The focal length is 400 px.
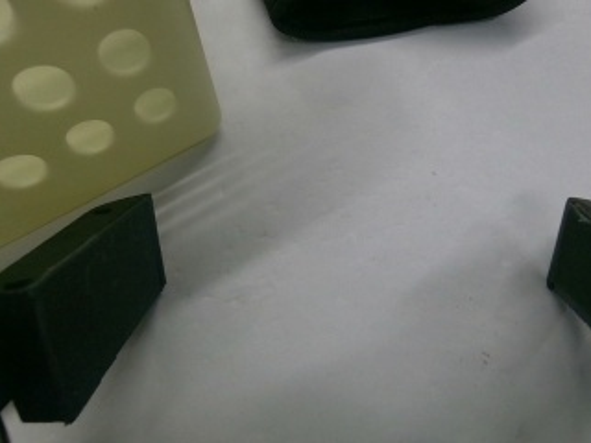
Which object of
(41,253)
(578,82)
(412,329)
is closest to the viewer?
(41,253)

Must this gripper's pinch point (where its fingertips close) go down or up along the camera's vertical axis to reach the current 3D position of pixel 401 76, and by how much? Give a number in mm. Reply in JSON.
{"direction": "up", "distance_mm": 46}

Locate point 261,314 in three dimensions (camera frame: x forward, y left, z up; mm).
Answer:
(94, 8, -22)

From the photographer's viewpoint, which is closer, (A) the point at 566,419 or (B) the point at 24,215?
(A) the point at 566,419

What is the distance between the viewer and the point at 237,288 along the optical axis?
0.320 ft

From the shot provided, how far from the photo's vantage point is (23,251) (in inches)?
3.91

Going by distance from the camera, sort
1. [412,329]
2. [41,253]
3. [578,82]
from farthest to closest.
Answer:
[578,82] → [412,329] → [41,253]

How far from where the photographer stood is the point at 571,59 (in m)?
0.119

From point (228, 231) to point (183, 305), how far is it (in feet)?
0.068

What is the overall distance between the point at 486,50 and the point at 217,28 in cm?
8.7

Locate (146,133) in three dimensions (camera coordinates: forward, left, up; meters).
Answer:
(0.102, 0.036, 0.022)

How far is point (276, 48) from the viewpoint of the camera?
127 mm

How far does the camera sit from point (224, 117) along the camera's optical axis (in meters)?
0.118

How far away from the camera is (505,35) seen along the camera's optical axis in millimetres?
125

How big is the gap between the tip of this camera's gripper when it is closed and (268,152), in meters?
0.034

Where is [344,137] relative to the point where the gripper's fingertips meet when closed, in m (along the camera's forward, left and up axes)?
(0.002, 0.006, 0.026)

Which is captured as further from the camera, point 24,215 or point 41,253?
point 24,215

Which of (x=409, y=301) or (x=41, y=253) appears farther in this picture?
(x=409, y=301)

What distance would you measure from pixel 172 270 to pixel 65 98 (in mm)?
43

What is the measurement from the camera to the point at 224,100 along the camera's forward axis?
12.0cm

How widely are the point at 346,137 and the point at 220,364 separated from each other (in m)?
0.067

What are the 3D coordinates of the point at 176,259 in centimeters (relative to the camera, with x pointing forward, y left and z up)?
(10.1, 2.9, -0.9)

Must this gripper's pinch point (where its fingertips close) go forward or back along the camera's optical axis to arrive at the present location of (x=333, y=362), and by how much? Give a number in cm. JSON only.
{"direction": "back", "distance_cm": 2.1}

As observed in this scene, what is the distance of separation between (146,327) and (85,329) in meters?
0.030

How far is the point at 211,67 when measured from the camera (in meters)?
0.126

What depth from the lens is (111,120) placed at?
3.70 inches
